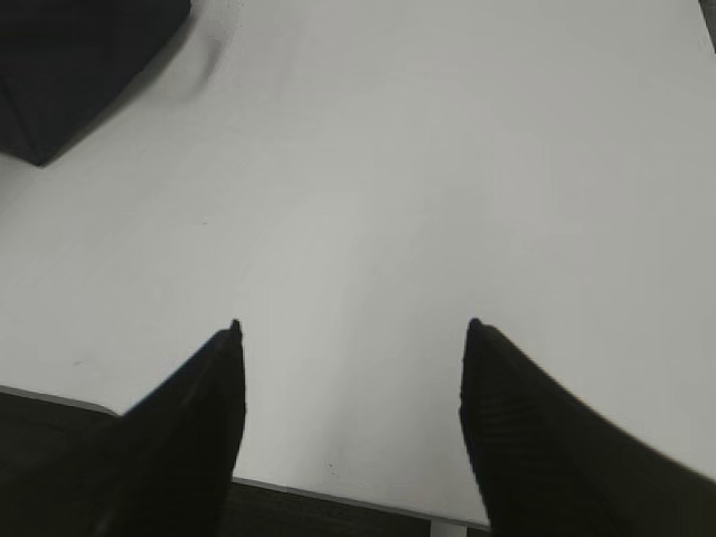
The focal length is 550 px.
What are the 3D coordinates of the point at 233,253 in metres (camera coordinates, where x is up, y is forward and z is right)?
(-0.004, 0.394, -0.091)

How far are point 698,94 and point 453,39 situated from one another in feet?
0.778

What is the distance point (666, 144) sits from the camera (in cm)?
48.3

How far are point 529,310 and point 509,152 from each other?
0.150m

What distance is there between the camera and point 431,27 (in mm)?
556

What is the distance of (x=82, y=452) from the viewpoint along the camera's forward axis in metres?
0.074

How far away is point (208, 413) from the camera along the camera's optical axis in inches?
3.65

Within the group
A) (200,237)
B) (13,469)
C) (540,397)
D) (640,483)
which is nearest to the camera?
(640,483)

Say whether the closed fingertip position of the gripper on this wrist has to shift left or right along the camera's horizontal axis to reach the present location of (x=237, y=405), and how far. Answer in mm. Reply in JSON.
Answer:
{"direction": "left", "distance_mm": 23}

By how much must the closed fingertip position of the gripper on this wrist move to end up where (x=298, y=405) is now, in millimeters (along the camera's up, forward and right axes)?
(-71, 215, -37)

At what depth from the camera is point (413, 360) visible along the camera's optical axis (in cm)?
35.7

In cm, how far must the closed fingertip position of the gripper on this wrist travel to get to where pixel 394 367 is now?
23.9

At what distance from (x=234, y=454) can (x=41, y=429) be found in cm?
27.1

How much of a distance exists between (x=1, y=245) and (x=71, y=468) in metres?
0.383

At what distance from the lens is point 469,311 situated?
380mm

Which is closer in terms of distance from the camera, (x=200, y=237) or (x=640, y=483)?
(x=640, y=483)

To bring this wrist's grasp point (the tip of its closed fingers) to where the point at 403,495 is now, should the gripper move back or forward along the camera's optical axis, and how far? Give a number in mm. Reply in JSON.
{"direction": "forward", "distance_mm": 191}

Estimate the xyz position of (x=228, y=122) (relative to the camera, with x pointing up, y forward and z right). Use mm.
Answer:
(107, 466, -112)

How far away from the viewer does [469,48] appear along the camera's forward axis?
54.1 centimetres

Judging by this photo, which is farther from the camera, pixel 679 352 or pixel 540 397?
pixel 679 352

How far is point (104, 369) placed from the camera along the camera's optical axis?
34.2cm

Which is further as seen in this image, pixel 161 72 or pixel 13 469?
pixel 161 72

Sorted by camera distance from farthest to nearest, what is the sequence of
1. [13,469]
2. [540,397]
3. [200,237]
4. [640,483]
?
[200,237]
[13,469]
[540,397]
[640,483]

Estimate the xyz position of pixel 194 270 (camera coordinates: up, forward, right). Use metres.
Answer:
(-0.015, 0.385, -0.116)

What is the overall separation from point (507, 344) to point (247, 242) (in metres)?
0.312

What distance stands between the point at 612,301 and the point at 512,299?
0.071 m

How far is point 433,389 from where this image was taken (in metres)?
0.347
